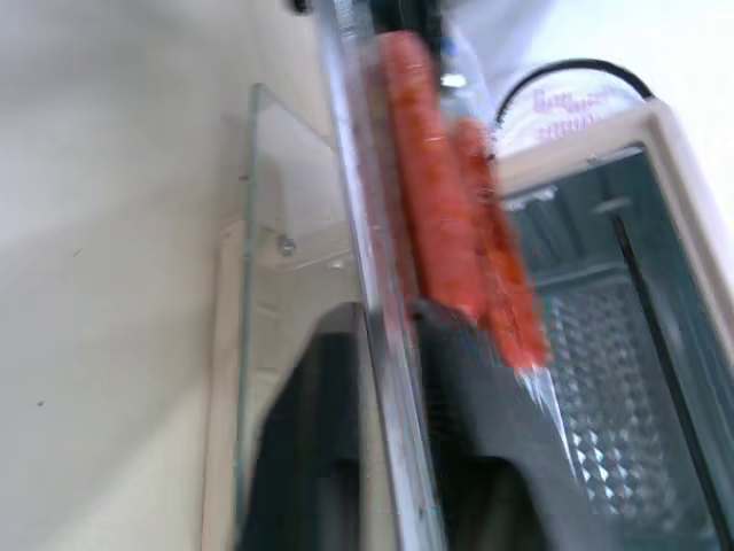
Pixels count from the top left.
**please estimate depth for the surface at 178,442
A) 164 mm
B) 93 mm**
A) 164 mm

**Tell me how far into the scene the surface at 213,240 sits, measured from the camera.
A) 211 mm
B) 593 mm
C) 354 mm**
A) 211 mm

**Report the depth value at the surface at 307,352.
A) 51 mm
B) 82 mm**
B) 82 mm

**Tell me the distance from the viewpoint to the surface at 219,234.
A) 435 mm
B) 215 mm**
B) 215 mm

